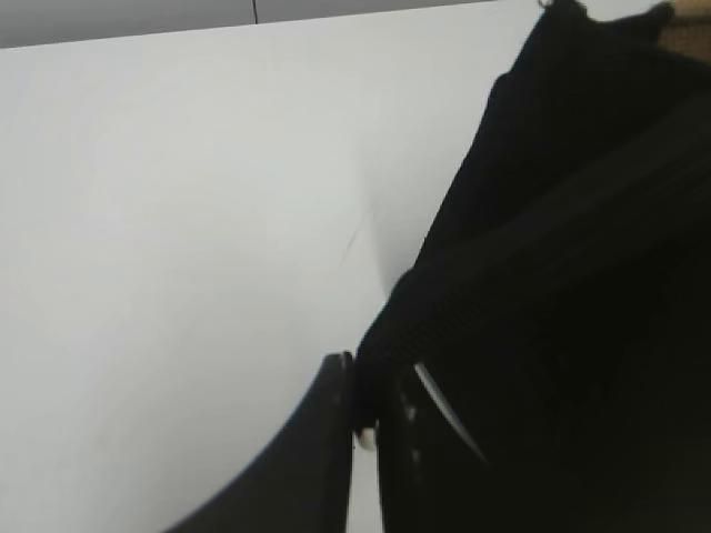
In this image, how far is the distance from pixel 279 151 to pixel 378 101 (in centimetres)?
8.3

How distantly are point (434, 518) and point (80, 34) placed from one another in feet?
1.737

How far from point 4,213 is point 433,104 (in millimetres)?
271

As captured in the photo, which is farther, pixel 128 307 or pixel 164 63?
pixel 164 63

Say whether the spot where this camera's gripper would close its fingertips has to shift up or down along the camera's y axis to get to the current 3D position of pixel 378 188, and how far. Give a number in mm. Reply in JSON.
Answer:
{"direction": "up", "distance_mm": 70}

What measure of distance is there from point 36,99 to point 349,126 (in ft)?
0.698

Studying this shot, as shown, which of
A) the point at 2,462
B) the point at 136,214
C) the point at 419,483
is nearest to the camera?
the point at 419,483

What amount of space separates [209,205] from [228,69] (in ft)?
0.423

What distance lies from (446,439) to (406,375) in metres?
0.021

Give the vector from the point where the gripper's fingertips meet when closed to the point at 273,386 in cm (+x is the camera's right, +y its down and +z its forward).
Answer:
(-4.1, 2.9, 12.8)

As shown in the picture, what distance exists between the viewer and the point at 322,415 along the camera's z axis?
0.090 metres

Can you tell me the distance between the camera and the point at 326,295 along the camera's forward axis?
0.278 metres

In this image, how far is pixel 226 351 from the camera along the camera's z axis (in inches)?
10.19

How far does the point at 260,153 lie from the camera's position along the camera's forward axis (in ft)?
1.111

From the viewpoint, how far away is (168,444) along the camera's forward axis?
0.766 feet

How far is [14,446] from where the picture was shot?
234 mm

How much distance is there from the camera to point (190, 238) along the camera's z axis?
0.299 meters

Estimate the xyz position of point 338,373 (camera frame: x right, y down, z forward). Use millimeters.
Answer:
(-4, 24, 106)

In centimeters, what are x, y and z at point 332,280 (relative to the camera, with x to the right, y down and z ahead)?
(-1.4, 1.5, 28.4)

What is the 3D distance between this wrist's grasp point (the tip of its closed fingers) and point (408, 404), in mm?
27

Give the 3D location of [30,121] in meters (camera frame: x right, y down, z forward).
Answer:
(-0.213, -0.084, 0.358)

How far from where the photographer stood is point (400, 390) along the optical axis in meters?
0.099

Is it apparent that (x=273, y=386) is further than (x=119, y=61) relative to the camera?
No

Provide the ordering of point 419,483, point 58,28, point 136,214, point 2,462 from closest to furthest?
point 419,483 < point 2,462 < point 136,214 < point 58,28

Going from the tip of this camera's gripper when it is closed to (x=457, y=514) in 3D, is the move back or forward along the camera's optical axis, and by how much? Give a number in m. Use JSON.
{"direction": "back", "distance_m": 0.055}

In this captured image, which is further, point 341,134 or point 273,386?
point 341,134

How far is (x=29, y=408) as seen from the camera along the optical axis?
244 mm
